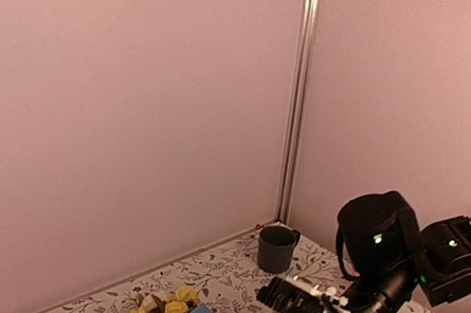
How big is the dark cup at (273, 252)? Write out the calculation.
True size ≈ 11.9 cm
Opposite edges: (267, 272), (282, 226)
Size in the image = √((282 - 267)² + (272 - 226)²) = 48 px
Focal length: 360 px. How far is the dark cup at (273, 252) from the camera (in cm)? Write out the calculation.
Distance from the camera = focal length · true size / size in the image = 360 · 11.9 / 48 = 89.2 cm
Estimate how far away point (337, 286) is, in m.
0.846
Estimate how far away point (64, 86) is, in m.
0.548
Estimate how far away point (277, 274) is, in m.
0.869
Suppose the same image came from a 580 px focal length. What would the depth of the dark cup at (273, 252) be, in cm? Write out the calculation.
Distance from the camera = focal length · true size / size in the image = 580 · 11.9 / 48 = 143.8 cm
